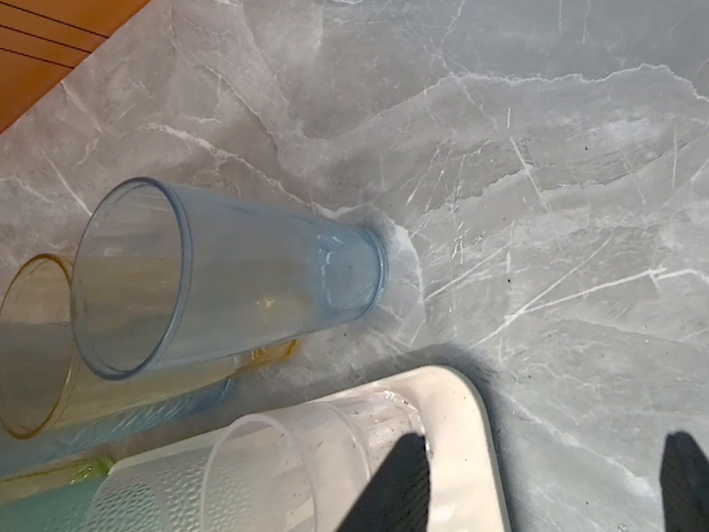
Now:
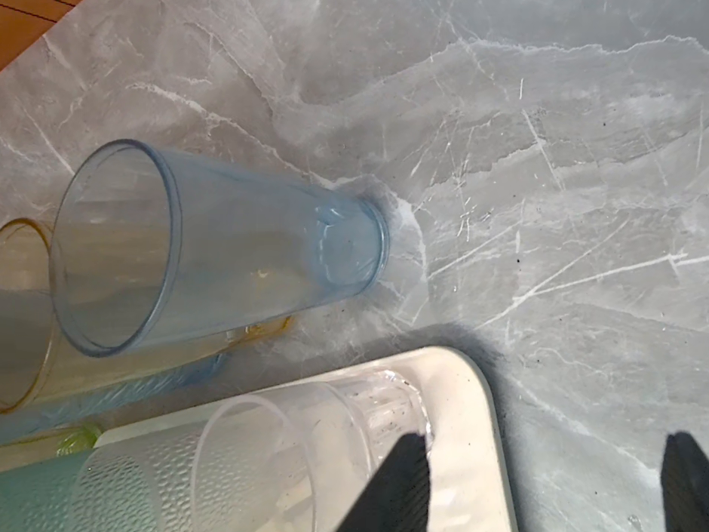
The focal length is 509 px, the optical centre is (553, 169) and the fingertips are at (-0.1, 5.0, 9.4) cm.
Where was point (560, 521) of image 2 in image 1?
out of view
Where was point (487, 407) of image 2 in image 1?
[482, 423]
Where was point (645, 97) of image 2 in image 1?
[623, 122]
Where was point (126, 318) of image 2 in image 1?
[140, 343]
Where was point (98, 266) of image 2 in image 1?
[114, 296]
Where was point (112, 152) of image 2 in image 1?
[128, 189]
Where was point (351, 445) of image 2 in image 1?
[353, 464]
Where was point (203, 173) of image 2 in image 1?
[212, 207]
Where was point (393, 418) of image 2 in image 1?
[392, 436]
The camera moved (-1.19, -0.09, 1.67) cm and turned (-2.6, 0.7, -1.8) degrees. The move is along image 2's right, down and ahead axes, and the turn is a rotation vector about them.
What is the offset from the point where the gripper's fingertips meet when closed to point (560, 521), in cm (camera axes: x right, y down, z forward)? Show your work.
In image 1: out of view, so can't triangulate
Depth by eye ≈ 26.1 cm
Right of the camera ≈ 0.3 cm
Down from the camera ≈ 16.9 cm
Offset = (right, down, depth) − fingertips = (0.3, 16.9, 26.1) − (-0.1, 5.0, 9.4) = (0.4, 11.9, 16.7) cm
Is that point where the fingertips would close? no
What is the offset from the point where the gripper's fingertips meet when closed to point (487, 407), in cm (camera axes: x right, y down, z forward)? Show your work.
In image 1: (482, 423)
Lens distortion: small
Without the rotation = (482, 423) rotated by (2.6, -0.7, 1.8) degrees = (470, 393)
Disparity in x = 470 − 487 = -17 px
Pixels from centre = 470 − 553 = -83 px
Depth = (focal length × move right − pixels from centre × move ahead) ÷ disparity = (509 × (-1.19) − (-83) × 1.67) ÷ (-17) = (-605.71 − (-138.61)) ÷ (-17) = -467.1 ÷ (-17) = 27.5 cm
Right of the camera ≈ -3.6 cm
Down from the camera ≈ 12.1 cm
Offset = (right, down, depth) − fingertips = (-3.6, 12.1, 27.5) − (-0.1, 5.0, 9.4) = (-3.5, 7.1, 18.1) cm
Is that point where the fingertips would close? no
